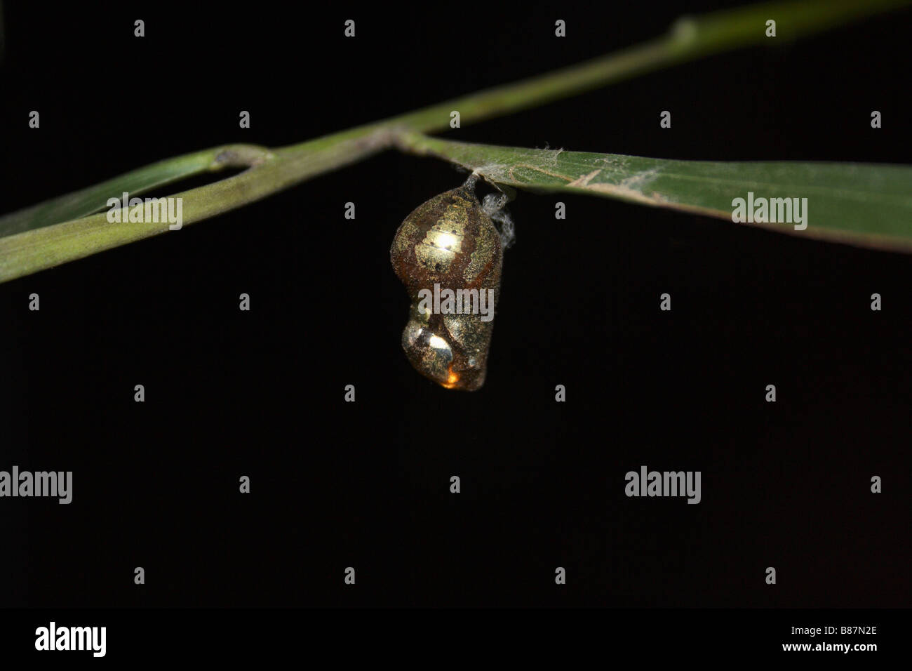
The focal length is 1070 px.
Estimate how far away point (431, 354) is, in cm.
10.1
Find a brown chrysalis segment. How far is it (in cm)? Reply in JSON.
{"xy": [455, 269], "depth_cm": 9.7}
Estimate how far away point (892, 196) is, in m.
0.068
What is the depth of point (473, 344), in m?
0.102
